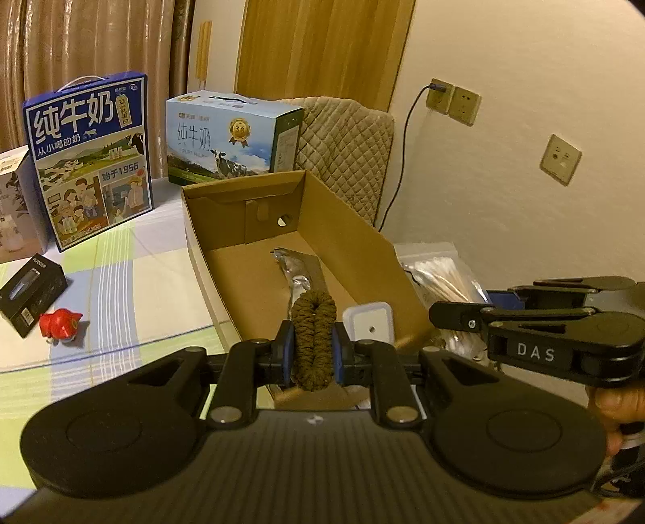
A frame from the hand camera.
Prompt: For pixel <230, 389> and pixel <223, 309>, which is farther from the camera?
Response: Pixel <223, 309>.

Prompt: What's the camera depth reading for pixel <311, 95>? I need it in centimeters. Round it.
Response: Approximately 73 cm.

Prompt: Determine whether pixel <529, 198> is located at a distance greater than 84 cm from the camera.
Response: No.

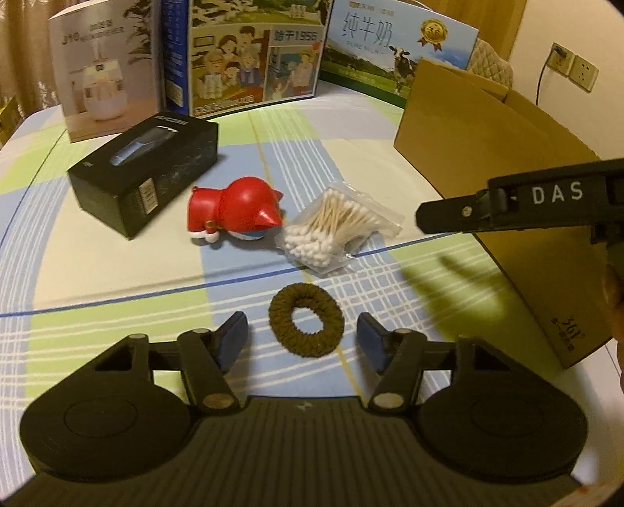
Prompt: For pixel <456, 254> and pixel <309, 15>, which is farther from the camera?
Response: Pixel <309, 15>.

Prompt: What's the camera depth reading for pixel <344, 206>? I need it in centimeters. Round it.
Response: Approximately 24 cm.

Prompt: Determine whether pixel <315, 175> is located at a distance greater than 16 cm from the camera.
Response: Yes.

